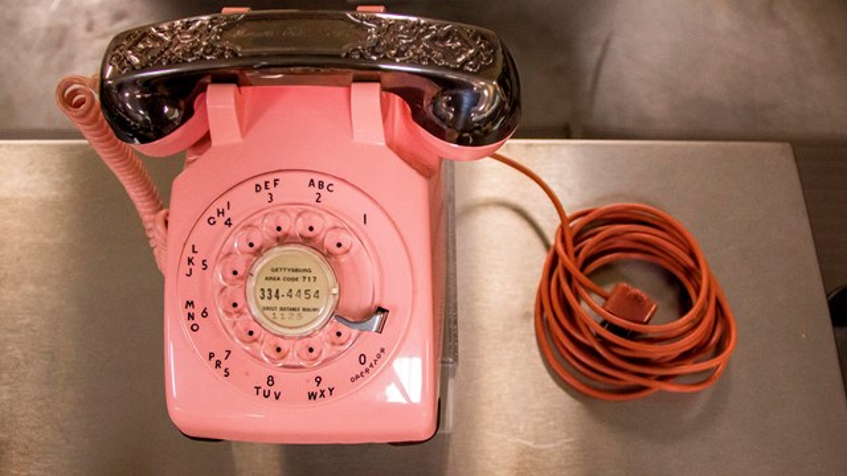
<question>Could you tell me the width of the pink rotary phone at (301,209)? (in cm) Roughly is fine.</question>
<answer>Just about 23 cm.</answer>
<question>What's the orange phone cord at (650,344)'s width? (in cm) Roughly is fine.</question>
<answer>About 12 cm across.</answer>
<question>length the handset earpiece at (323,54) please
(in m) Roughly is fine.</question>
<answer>0.21 m, roughly.</answer>
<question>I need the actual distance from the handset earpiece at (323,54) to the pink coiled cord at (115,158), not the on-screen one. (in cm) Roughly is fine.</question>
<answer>About 16 cm, straight-line.</answer>
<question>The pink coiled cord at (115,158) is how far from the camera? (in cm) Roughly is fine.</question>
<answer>Roughly 67 cm.</answer>
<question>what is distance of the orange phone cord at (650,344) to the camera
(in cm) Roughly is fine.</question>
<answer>The depth is 71 cm.</answer>
